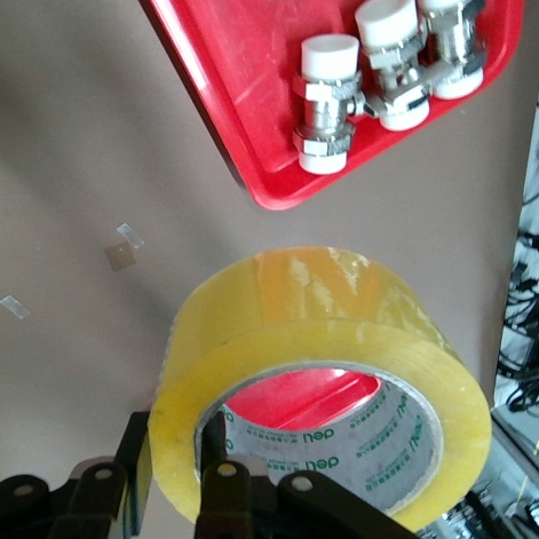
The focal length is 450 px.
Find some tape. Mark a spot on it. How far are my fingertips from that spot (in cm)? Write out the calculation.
Where the fingertips would meet: pixel (177, 437), depth ≈ 16.4 cm
Tape: pixel (294, 309), depth ≈ 12.4 cm
Ahead = object depth − fingertip depth = 12.4 − 16.4 = -4.0 cm
Right of the fingertips ≈ 3.5 cm
Down from the fingertips ≈ -5.1 cm
Total distance = √(ahead² + right² + down²) = √((-4.0)² + 3.5² + (-5.1)²) = 7.4 cm
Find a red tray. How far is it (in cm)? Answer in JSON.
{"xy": [230, 40], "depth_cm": 32.5}
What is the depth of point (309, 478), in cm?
11.0
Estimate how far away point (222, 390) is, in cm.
13.1
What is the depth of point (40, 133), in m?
0.332
